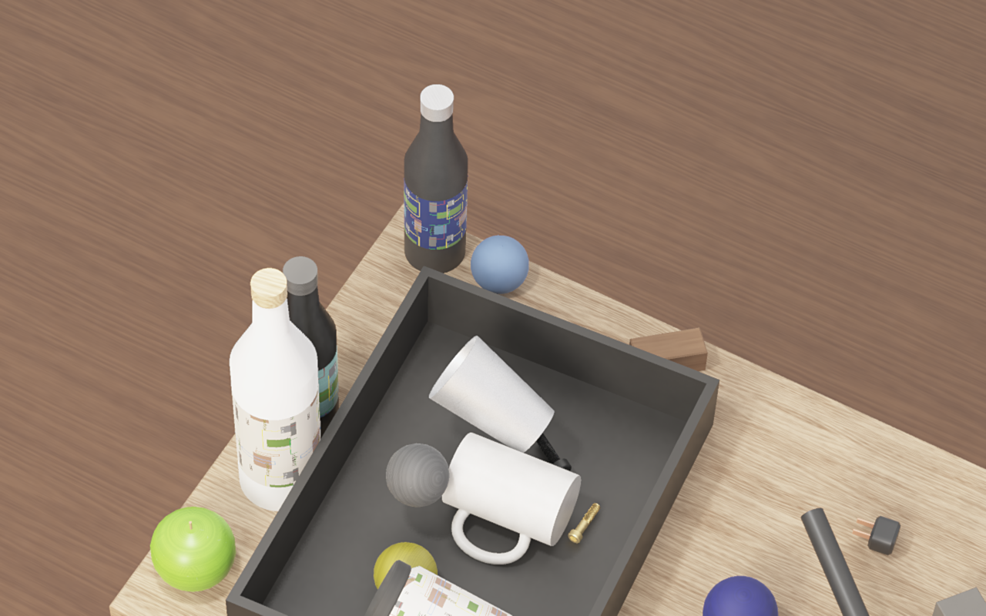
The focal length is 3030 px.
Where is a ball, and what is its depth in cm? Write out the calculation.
Location: (499, 264)
Edges: (471, 264), (528, 264)
Size in the image = 528 - 471 = 57 px
Real size ≈ 5.5 cm
Distance = focal length · real size / size in the image = 3030 · 5.5 / 57 = 292.4 cm
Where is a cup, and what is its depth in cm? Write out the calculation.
Location: (491, 396)
Edges: (473, 425), (515, 373)
Size in the image = √((515 - 473)² + (425 - 373)²) = 67 px
Real size ≈ 6.0 cm
Distance = focal length · real size / size in the image = 3030 · 6.0 / 67 = 271.3 cm
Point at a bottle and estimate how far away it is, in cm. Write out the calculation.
Location: (435, 187)
Edges: (403, 178), (467, 179)
Size in the image = √((467 - 403)² + (179 - 178)²) = 64 px
Real size ≈ 5.9 cm
Distance = focal length · real size / size in the image = 3030 · 5.9 / 64 = 279.3 cm
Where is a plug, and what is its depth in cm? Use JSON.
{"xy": [880, 534], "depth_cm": 273.8}
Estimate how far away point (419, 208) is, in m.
2.85
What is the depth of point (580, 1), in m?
4.38
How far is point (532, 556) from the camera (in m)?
2.74
